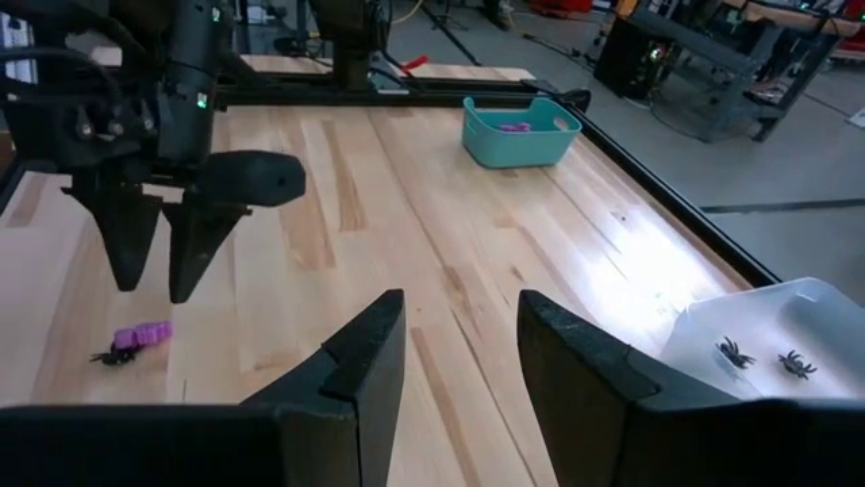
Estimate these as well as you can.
remaining stroke from the fingertips to the black spider @ x=115, y=357	0.156 m
the black spider @ x=115, y=357 left or right of hand	Left
the black spider @ x=115, y=357 up/down from approach axis (gripper frame)	Down 0.125 m
